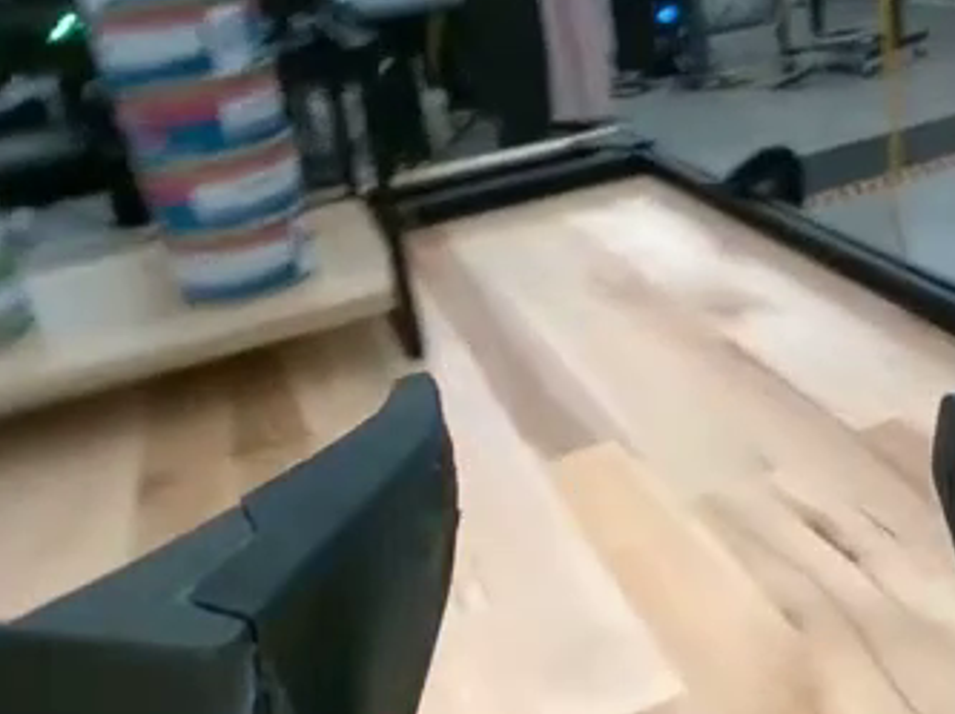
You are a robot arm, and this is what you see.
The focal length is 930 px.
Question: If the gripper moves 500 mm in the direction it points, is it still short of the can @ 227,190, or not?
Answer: no

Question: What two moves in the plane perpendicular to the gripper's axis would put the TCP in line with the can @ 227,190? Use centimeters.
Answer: 22.2 cm to the left and 7.6 cm down

